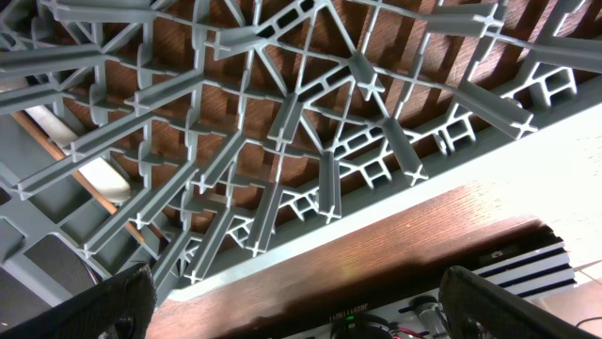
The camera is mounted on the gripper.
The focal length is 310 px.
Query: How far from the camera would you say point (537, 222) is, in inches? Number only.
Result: 10.7
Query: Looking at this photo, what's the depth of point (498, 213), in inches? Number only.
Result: 10.7
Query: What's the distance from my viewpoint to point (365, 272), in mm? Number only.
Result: 317
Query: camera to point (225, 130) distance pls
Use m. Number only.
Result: 0.255
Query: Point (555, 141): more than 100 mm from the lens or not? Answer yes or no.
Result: Yes
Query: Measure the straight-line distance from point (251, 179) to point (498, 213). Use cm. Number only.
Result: 22.1
